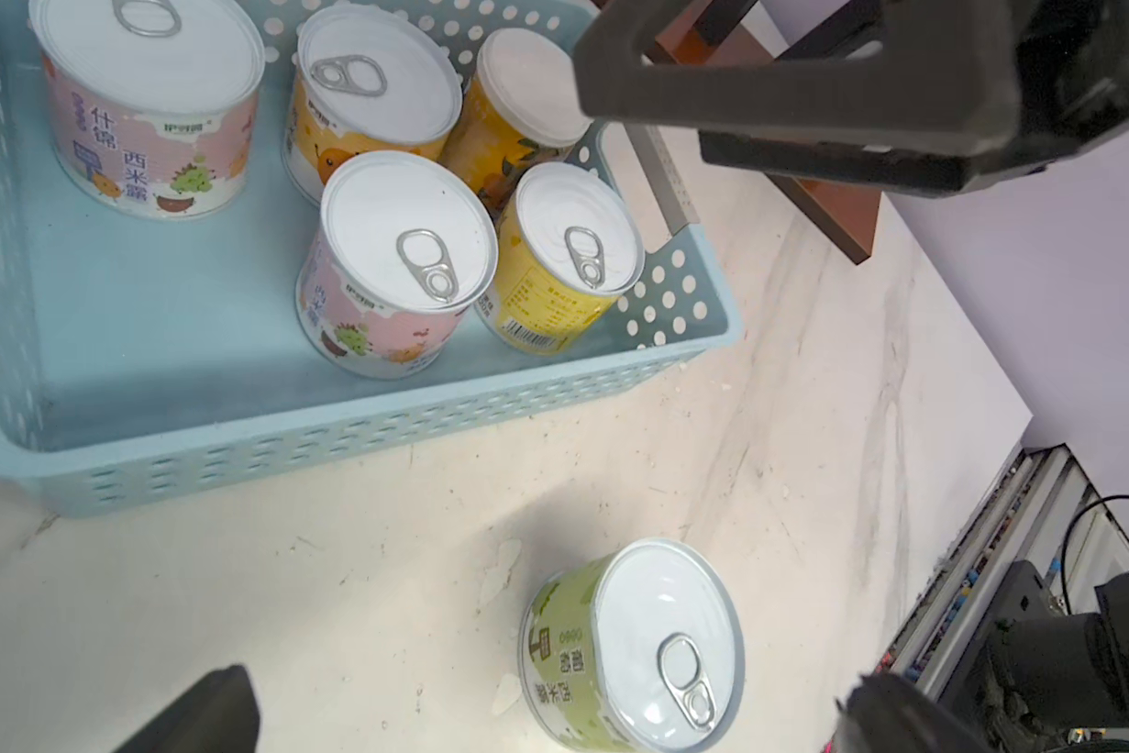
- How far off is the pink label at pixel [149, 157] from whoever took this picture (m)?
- The pink label at pixel [149, 157] sits about 0.238 meters away.
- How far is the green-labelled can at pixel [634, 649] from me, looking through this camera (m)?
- Depth: 0.235 meters.
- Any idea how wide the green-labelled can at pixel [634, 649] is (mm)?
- My estimate is 95 millimeters.
